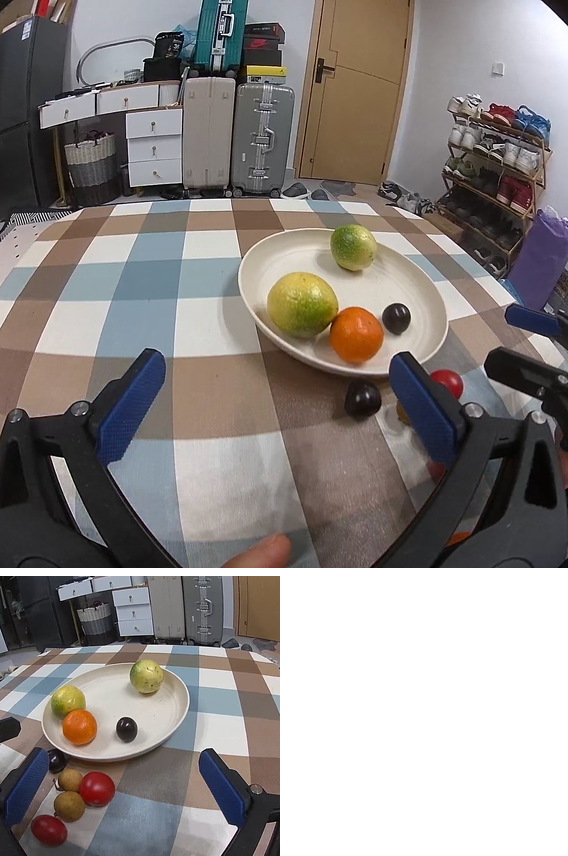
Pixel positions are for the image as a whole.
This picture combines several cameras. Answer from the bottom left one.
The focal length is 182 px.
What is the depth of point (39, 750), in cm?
10.4
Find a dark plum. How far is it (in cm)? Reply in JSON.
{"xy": [126, 729], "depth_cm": 19.4}
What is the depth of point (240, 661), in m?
0.324
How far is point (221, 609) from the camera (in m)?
1.226
